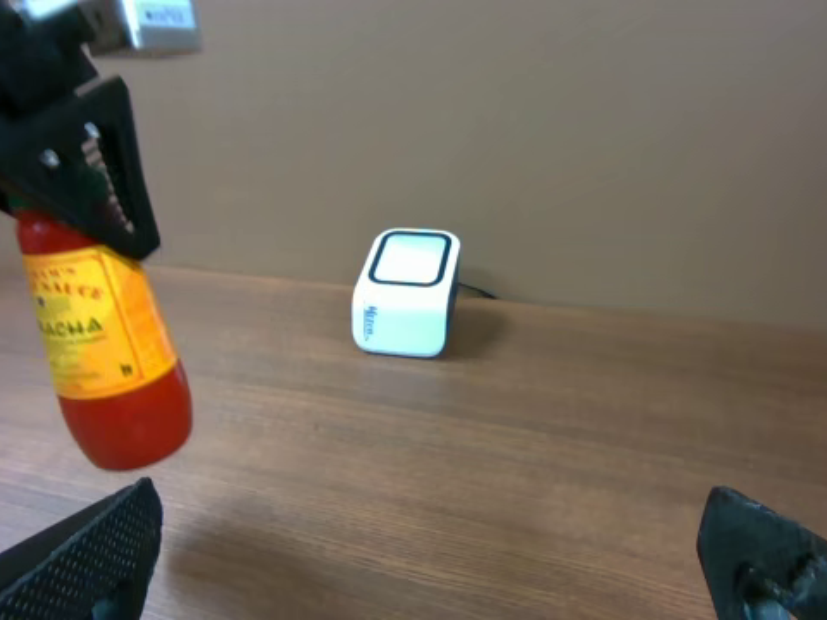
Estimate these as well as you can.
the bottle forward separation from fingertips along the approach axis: 15 centimetres
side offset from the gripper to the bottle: 15 centimetres left
